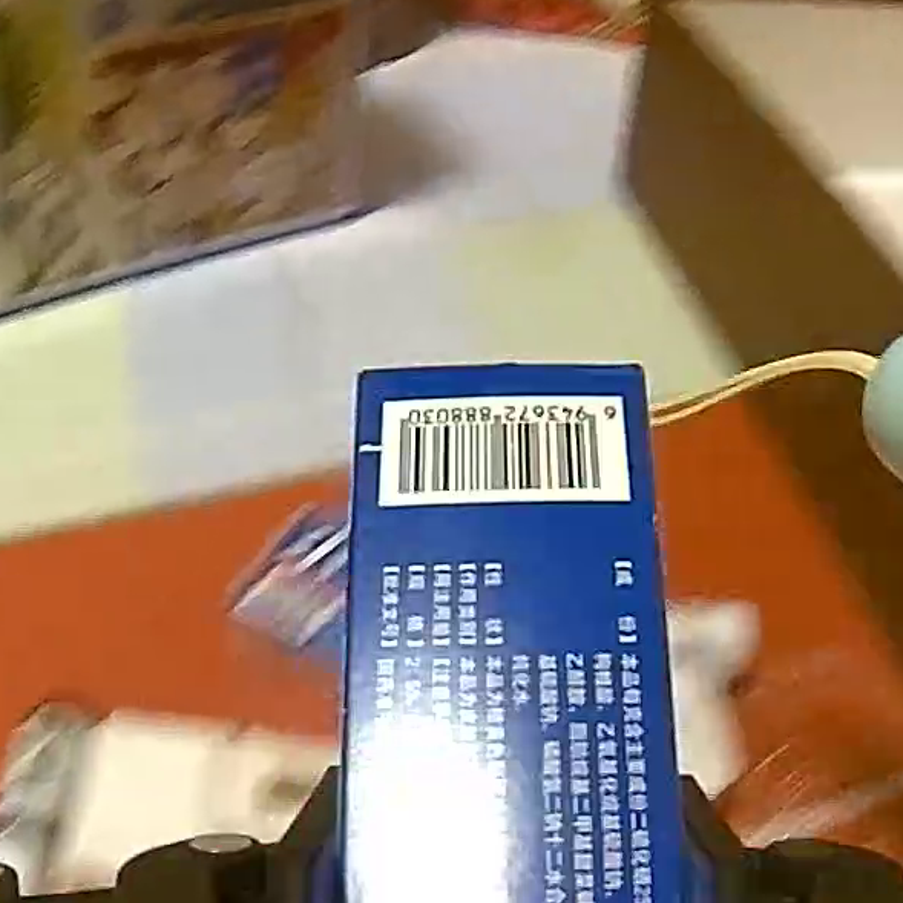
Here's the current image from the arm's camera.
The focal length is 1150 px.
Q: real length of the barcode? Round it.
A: Along its longest axis, the barcode measures 1 inch.
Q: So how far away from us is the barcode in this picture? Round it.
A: In camera coordinates, the barcode has a depth of 5 inches.
